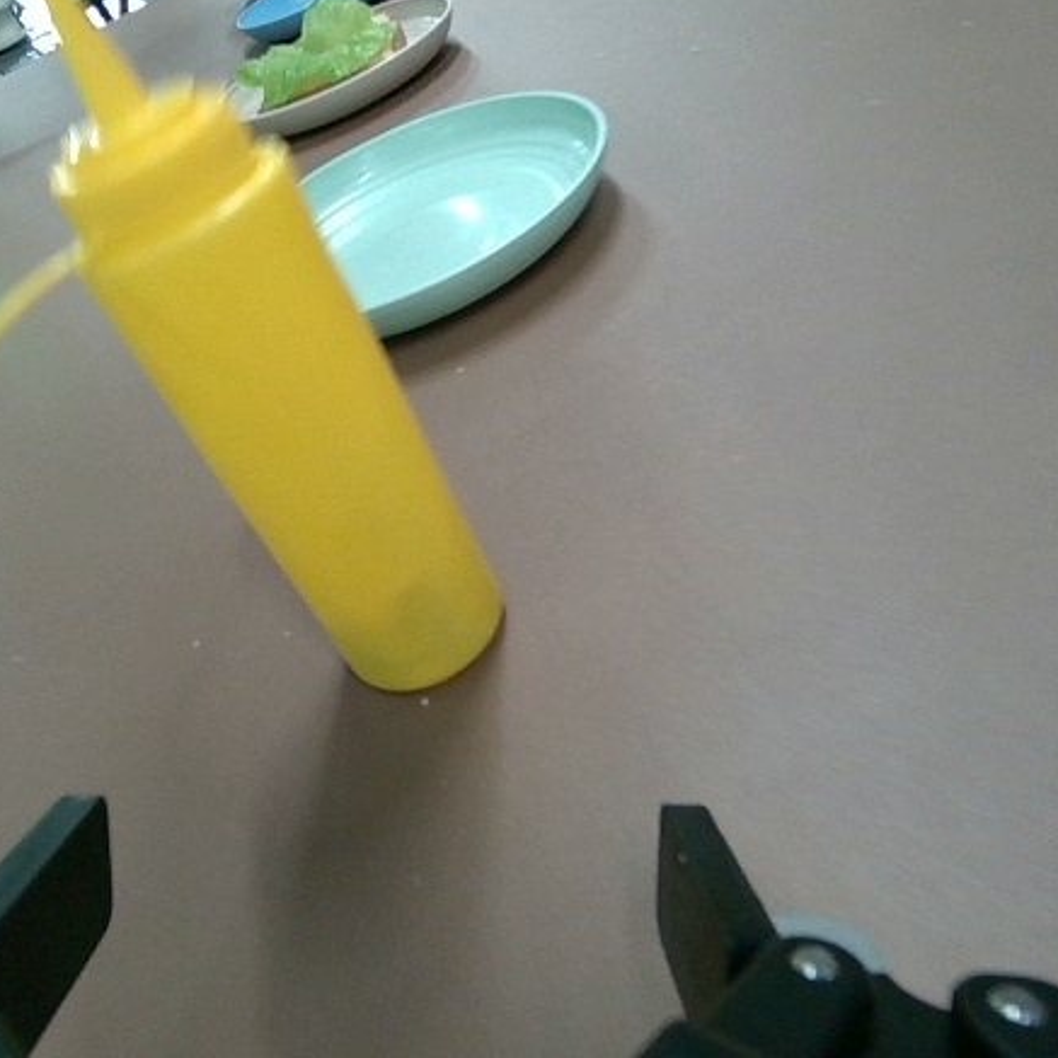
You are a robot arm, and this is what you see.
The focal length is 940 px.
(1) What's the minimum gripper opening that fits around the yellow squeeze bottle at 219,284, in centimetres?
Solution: It measures about 4.3 centimetres.
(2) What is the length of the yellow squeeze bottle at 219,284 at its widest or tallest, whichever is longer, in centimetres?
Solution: I'd say 16.5 centimetres.
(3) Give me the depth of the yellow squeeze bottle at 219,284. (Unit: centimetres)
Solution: Roughly 17.0 centimetres.
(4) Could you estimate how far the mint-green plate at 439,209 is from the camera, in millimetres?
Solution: I'd say 461 millimetres.
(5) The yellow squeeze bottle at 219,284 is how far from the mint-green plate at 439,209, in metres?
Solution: I'd say 0.308 metres.
